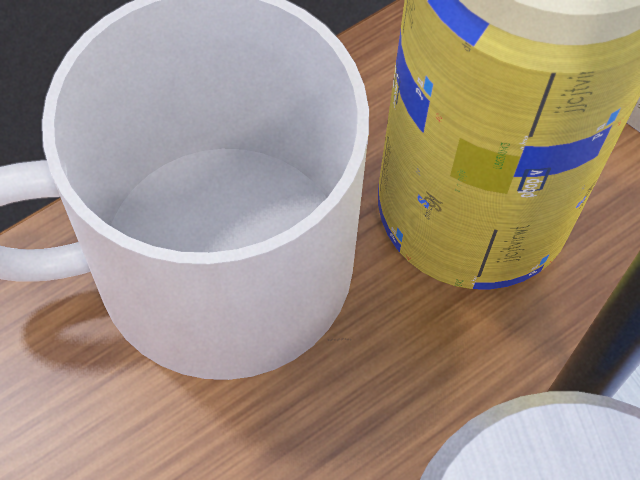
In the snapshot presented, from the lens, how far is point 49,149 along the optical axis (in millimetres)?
290

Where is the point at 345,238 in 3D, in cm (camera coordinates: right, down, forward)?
(0.7, 0.0, 31.6)

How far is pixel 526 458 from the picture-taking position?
0.237m

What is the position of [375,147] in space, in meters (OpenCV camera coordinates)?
(0.020, -0.032, 0.396)

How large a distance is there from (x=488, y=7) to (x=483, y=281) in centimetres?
13.2

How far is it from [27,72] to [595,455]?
627 mm

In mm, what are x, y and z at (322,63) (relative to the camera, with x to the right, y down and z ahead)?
(1, -50, 318)

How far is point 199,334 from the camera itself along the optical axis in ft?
1.057

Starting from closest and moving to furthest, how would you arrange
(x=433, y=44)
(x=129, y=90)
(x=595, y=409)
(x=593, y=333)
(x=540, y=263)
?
(x=595, y=409), (x=433, y=44), (x=593, y=333), (x=129, y=90), (x=540, y=263)

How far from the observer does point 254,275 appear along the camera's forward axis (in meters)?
0.289

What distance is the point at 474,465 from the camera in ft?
0.776

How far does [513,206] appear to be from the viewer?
31.4 centimetres

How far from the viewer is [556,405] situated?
0.243m

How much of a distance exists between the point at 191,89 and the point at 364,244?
0.078 meters

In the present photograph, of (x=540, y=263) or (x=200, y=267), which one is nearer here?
(x=200, y=267)

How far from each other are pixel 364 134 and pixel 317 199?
9.0cm

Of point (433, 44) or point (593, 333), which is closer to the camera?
point (433, 44)

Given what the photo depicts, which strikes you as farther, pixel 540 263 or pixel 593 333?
pixel 540 263

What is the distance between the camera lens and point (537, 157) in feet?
0.948

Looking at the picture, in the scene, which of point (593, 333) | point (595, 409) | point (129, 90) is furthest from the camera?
point (129, 90)

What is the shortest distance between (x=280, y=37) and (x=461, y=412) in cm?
13.0

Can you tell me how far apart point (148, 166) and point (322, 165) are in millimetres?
60

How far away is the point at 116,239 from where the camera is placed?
28.0 centimetres
